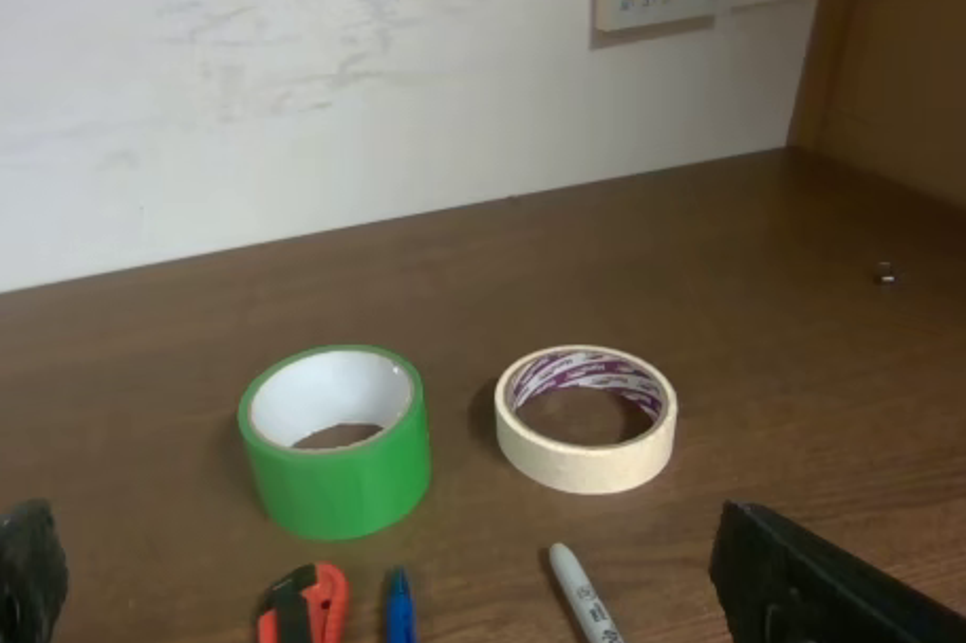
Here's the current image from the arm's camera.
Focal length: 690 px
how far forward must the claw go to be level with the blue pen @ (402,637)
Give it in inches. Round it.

4 in

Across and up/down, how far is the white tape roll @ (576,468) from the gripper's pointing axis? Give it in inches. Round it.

3 in to the right; 6 in down

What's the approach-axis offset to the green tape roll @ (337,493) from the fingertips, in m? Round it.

0.17 m

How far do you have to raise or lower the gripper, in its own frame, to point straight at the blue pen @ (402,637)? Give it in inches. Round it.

6 in down

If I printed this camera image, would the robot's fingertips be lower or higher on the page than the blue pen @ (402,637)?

higher

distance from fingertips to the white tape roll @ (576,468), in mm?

248 mm

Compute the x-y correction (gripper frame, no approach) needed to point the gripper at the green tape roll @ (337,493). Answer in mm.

26 mm to the left; 141 mm down

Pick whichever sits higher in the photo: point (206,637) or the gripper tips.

the gripper tips

